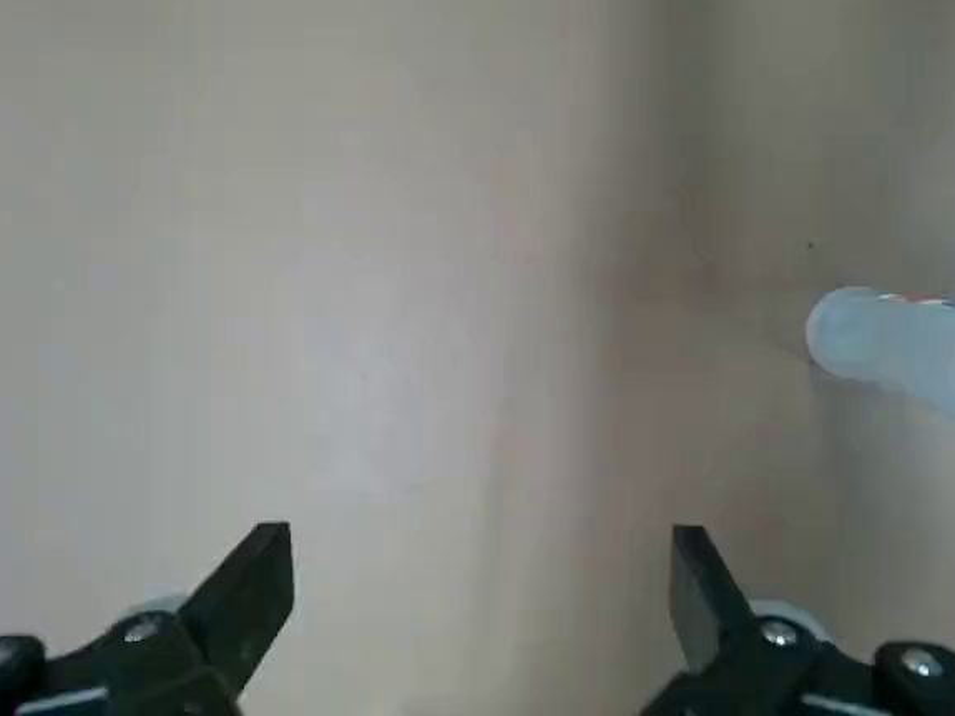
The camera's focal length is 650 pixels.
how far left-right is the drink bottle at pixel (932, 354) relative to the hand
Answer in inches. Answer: Right by 11.4 inches.
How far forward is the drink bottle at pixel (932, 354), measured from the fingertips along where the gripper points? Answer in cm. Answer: 29.4 centimetres.
